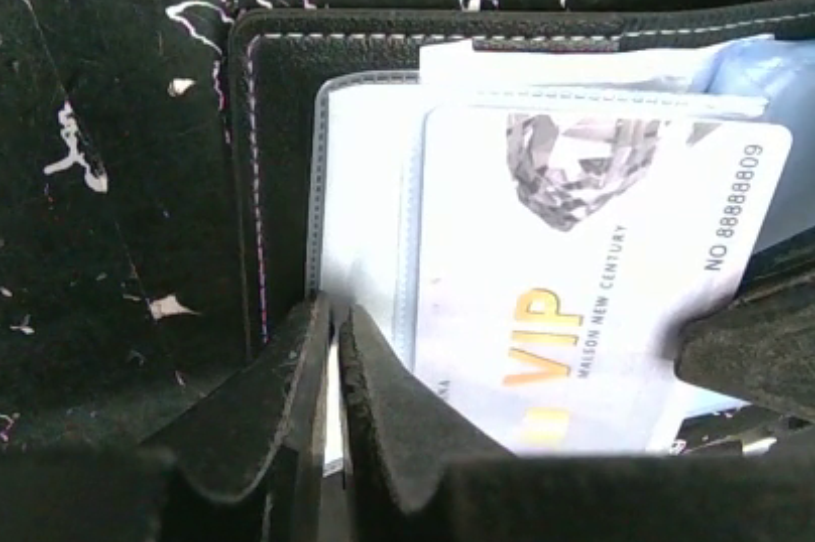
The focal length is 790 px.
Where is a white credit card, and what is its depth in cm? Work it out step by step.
Position in the image: (594, 224)
Endpoints: (419, 270), (735, 286)
Size in the image = sqrt((735 - 419)^2 + (286 - 270)^2) = 316 px
Real size ≈ 5.8 cm
Distance from the camera = focal length * real size / size in the image = 790 * 5.8 / 316 = 14.5 cm
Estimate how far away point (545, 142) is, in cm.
13.1
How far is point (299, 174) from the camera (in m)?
0.132
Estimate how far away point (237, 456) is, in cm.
7.6
